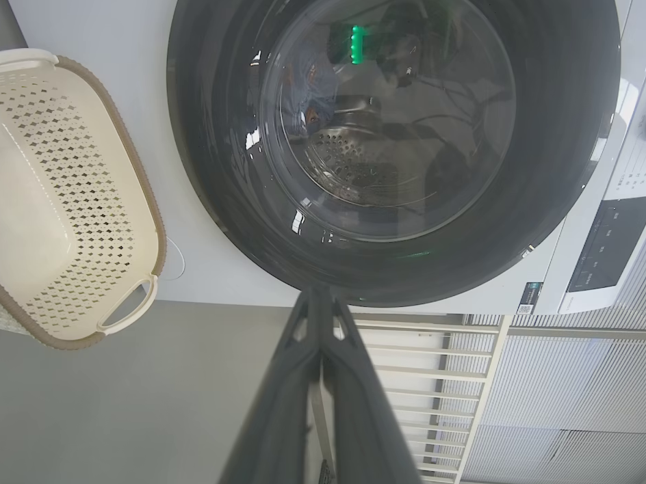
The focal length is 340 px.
> Is pixel column 149, row 150 at less than 21 cm from the camera? (yes/no)
no
> Is pixel column 228, row 340 at less than 50 cm from the camera? (yes/no)
no
> Is pixel column 352, row 131 at less than 100 cm from the camera? (yes/no)
yes
> Is pixel column 623, row 226 at less than 30 cm from the camera? (yes/no)
no
> Is pixel column 264, row 203 at less than 20 cm from the camera? (yes/no)
no
> Is pixel column 77, row 199 at less than 30 cm from the camera? (yes/no)
no
> the depth at pixel column 139, row 243?
approx. 48.9 cm
